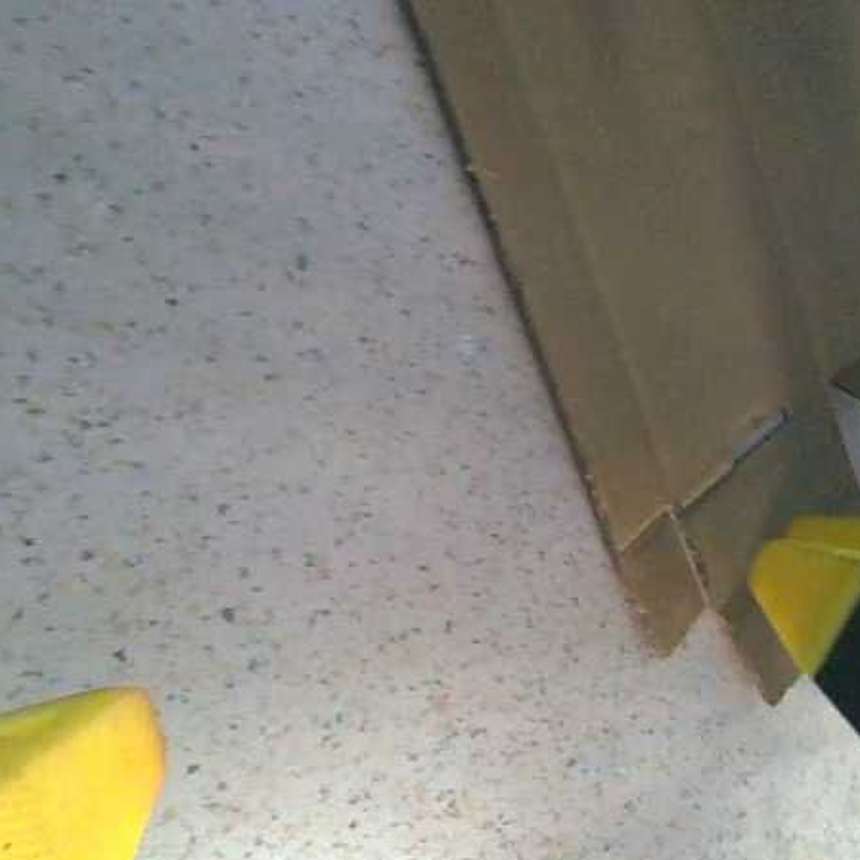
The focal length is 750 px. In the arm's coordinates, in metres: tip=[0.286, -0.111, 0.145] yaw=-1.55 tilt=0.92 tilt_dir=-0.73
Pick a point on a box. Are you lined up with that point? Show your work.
Box: at (715, 186)
Going straight down, the gripper lands at: (186, 644)
Error right in the image ≈ 0.236 m
Error up in the image ≈ 0.208 m
Image right, in the arm's axes = (cos(yaw), sin(yaw)) = (cos(-1.55), sin(-1.55)) = (0.021, -1.000)
Image up, in the arm's axes = (-sin(yaw), cos(yaw)) = (1.000, 0.021)
Move = error right × image right + error up × image up = 0.236 × (0.021, -1.000) + 0.208 × (1.000, 0.021) = (0.213, -0.232) m
Target = tip + move = (0.286, -0.111) + (0.213, -0.232) = (0.499, -0.343) m
Length of the move = √(0.213² + (-0.232)²) = 0.315 m
Lined up (within 0.02 m)? 0.315 ≥ 0.02, so no
